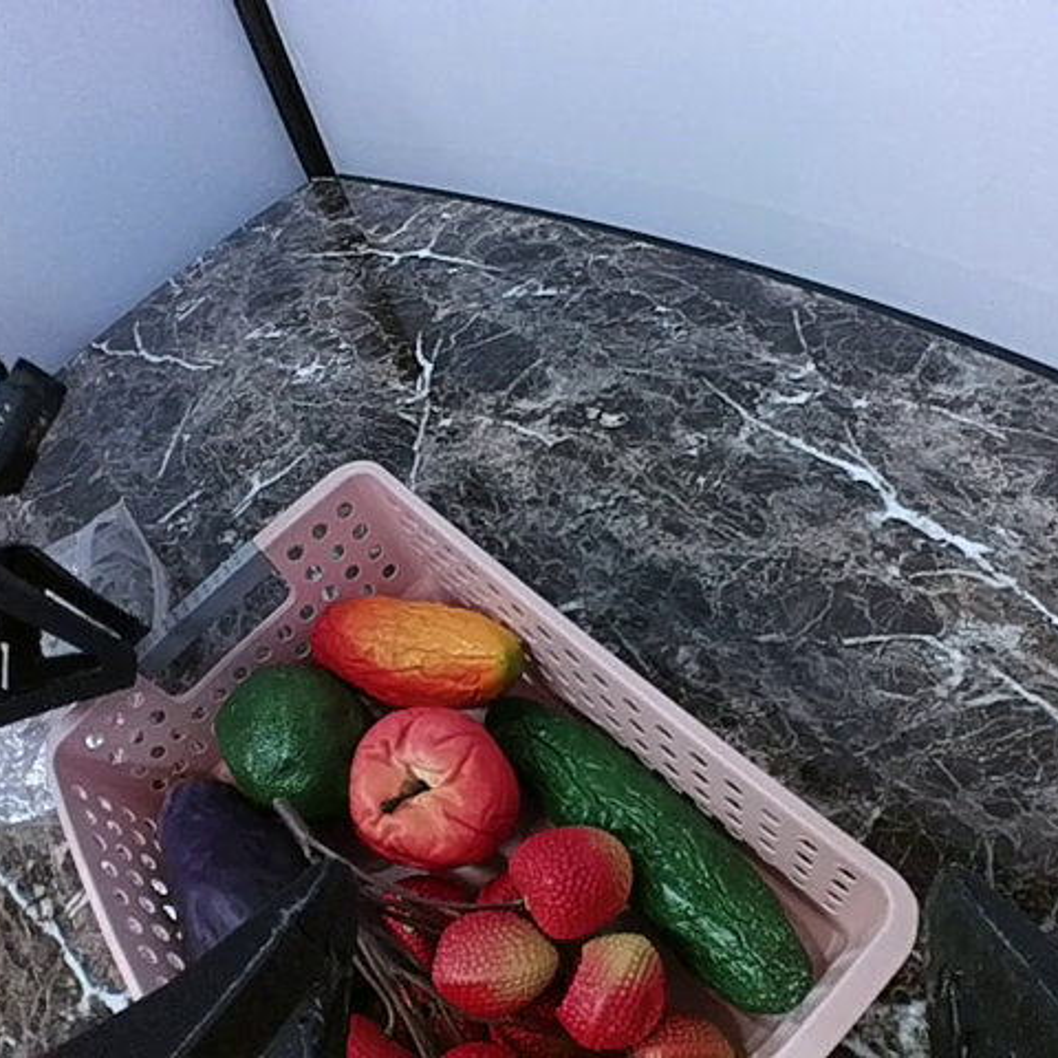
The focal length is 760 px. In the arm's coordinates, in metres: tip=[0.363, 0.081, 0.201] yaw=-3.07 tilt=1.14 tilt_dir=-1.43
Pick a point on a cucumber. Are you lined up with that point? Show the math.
Cucumber: at (699, 891)
Where the gripper would land if lowered straight down: (715, 994)
Gap right in the image ≈ -0.003 m
Gap up in the image ≈ 0.035 m
Image right, in the arm's axes = (cos(yaw), sin(yaw)) = (cos(-3.07), sin(-3.07)) = (-0.997, -0.072)
Image up, in the arm's axes = (-sin(yaw), cos(yaw)) = (0.072, -0.997)
Move = gap right · image right + gap up · image up = -0.003 · (-0.997, -0.072) + 0.035 · (0.072, -0.997) = (0.006, -0.035) m
Target = tip + move = (0.363, 0.081) + (0.006, -0.035) = (0.369, 0.046) m
Distance to move = √(0.006² + (-0.035)²) = 0.036 m
Lined up (within 0.02 m)? 0.036 ≥ 0.02, so no
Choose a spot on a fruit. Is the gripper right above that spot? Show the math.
Fruit: at (435, 799)
Where the gripper would land if lowered straight down: (715, 994)
Gap right in the image ≈ -0.092 m
Gap up in the image ≈ 0.064 m
Image right, in the arm's axes = (cos(yaw), sin(yaw)) = (cos(-3.07), sin(-3.07)) = (-0.997, -0.072)
Image up, in the arm's axes = (-sin(yaw), cos(yaw)) = (0.072, -0.997)
Move = gap right · image right + gap up · image up = -0.092 · (-0.997, -0.072) + 0.064 · (0.072, -0.997) = (0.096, -0.057) m
Target = tip + move = (0.363, 0.081) + (0.096, -0.057) = (0.459, 0.024) m
Distance to move = √(0.096² + (-0.057)²) = 0.112 m
Lined up (within 0.02 m)? 0.112 ≥ 0.02, so no
